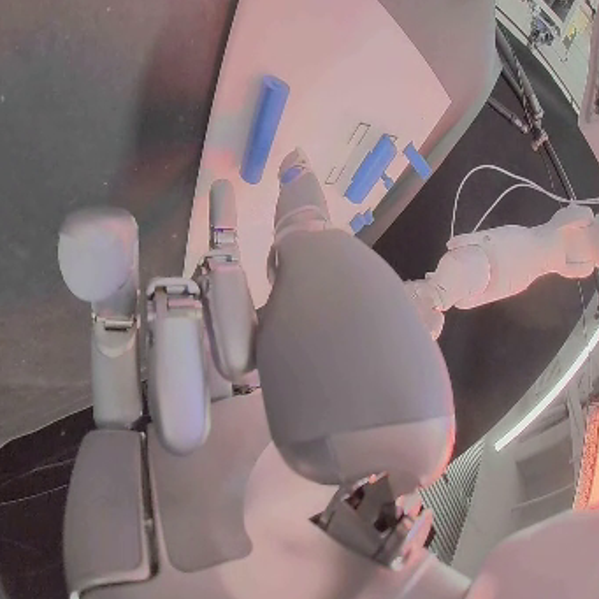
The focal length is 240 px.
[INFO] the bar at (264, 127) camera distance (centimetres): 10
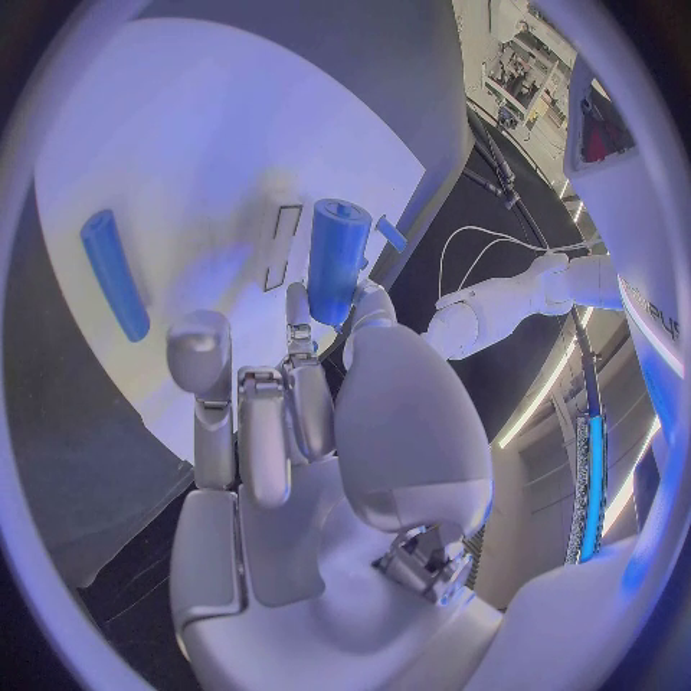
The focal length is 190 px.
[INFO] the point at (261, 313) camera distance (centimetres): 17
